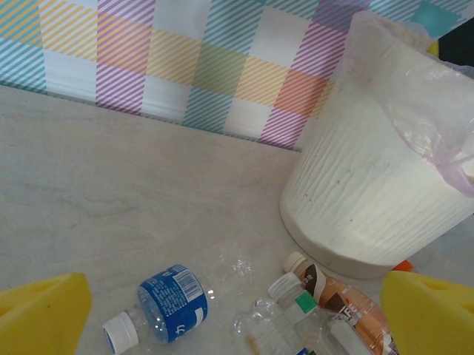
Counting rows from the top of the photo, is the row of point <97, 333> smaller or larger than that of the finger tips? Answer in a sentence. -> The row number is larger for point <97, 333>.
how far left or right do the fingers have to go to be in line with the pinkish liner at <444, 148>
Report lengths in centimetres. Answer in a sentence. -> Measured left/right from the fingertips, the pinkish liner at <444, 148> sits 19.9 centimetres right.
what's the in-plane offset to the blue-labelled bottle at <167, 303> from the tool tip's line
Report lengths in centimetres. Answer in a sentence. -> Centering the claw on the blue-labelled bottle at <167, 303> means moving it 6.0 centimetres left and 14.5 centimetres down.
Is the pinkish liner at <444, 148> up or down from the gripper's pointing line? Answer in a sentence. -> To aim directly at the pinkish liner at <444, 148>, the end effector must shift, in its own frame, down.
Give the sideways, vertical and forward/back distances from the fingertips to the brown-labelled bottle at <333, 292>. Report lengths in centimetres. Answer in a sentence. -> To land the fingertips on the brown-labelled bottle at <333, 292>, translate the gripper 12.2 centimetres right, 20.7 centimetres down and 18.7 centimetres forward.
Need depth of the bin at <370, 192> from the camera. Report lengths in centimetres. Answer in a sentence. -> The camera sees the bin at <370, 192> at a depth of 33.9 centimetres.
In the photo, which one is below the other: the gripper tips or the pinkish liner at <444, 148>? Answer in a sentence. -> The gripper tips appear below the pinkish liner at <444, 148> in the photo.
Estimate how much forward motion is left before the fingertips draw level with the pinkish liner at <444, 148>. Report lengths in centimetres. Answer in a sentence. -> Only counting the approach direction, the pinkish liner at <444, 148> is forward of the fingertip plane by 18.8 centimetres.
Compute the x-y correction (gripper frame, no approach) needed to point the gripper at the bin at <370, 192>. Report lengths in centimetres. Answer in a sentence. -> To center the bin at <370, 192> on the tool axis, the gripper moves 16.1 centimetres right and 9.1 centimetres down.
